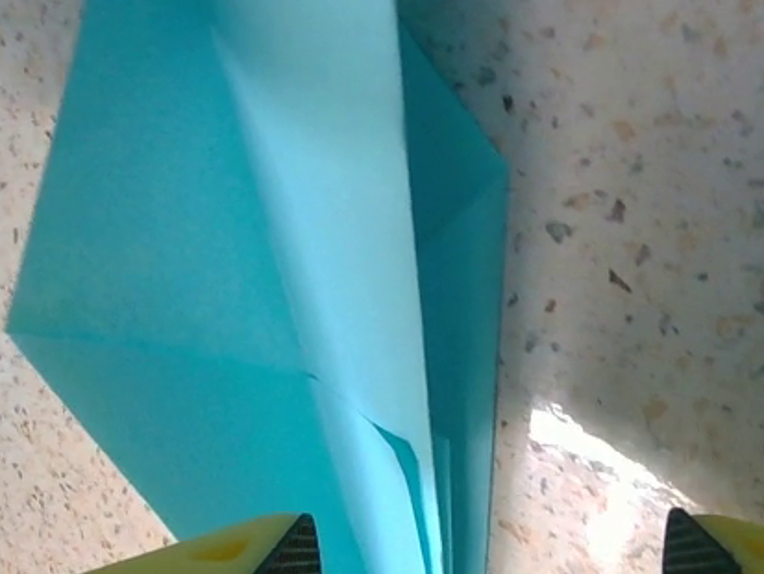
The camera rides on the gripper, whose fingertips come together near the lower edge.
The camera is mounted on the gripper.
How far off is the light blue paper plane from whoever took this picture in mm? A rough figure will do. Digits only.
147

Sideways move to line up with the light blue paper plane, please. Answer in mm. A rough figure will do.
left 47

